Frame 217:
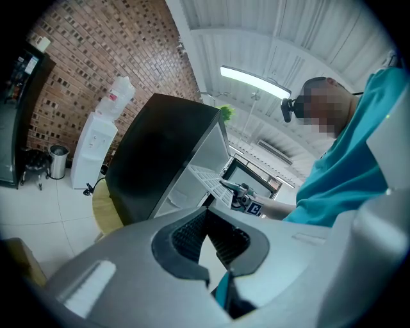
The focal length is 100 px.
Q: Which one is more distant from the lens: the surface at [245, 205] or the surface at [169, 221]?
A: the surface at [245, 205]
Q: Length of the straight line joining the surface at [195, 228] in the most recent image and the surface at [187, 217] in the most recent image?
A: 0.015 m
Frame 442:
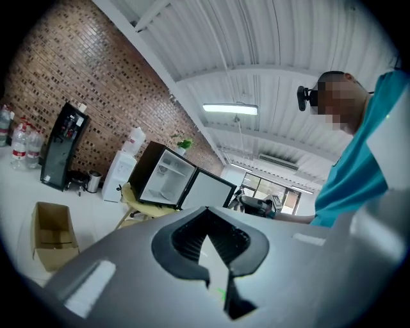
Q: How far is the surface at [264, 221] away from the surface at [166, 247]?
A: 0.077 m
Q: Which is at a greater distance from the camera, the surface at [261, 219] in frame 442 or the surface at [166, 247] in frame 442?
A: the surface at [261, 219] in frame 442
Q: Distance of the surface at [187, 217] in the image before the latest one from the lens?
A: 0.079 m
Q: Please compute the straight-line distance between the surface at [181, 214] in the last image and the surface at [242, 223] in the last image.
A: 0.055 m
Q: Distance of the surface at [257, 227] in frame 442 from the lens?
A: 0.062 m
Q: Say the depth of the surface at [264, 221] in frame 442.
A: 0.068 m
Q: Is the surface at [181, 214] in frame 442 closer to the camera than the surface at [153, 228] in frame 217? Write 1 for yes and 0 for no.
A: 0
